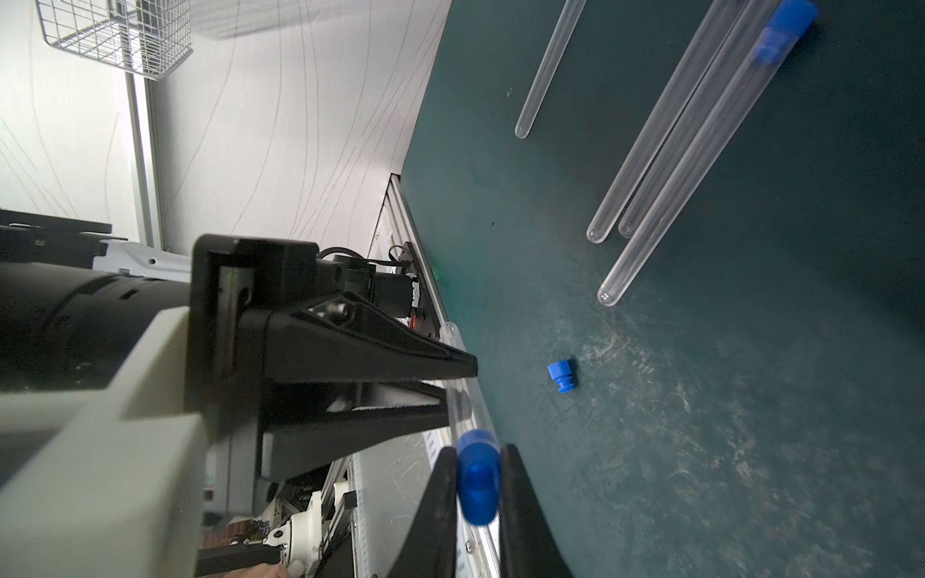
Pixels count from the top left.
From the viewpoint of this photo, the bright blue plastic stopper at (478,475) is 8 centimetres away.
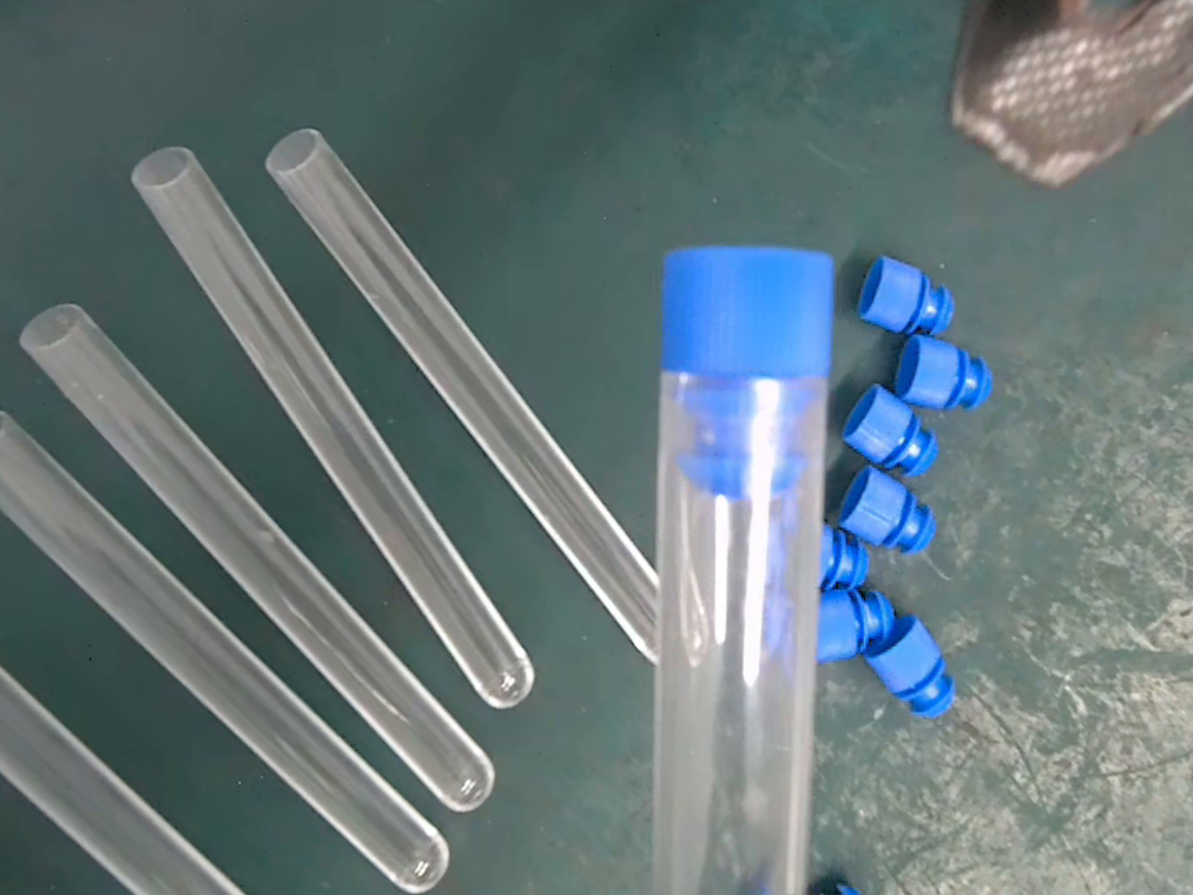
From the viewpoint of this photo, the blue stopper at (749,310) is 8 centimetres away.
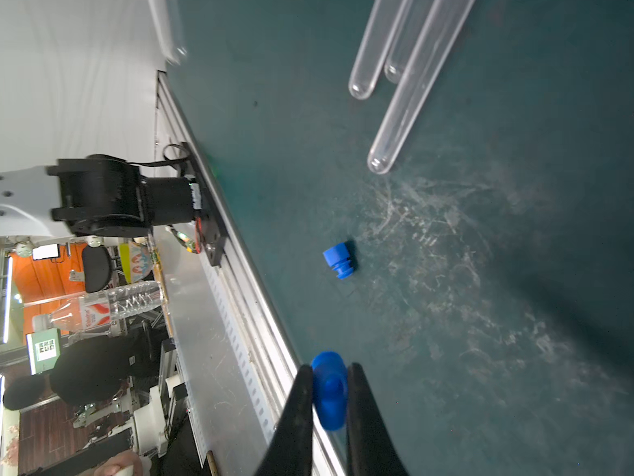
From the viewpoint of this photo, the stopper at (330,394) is 8 centimetres away.
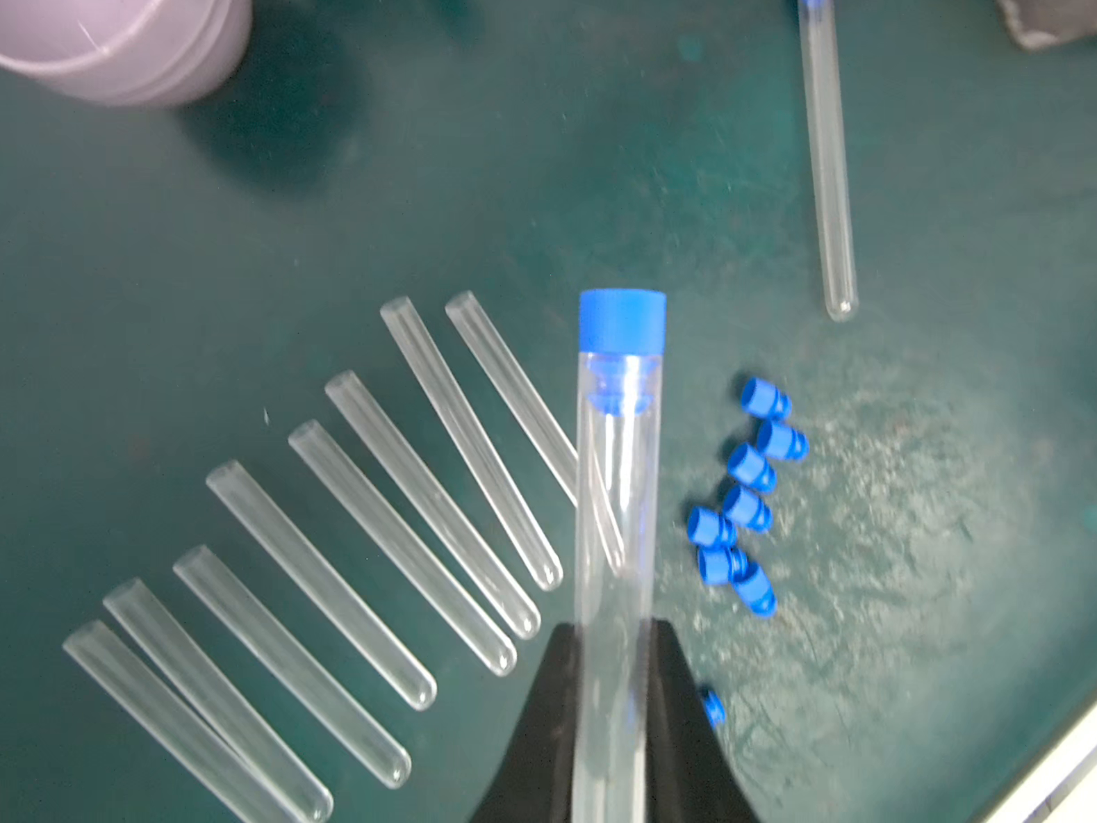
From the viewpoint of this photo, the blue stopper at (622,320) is 8 centimetres away.
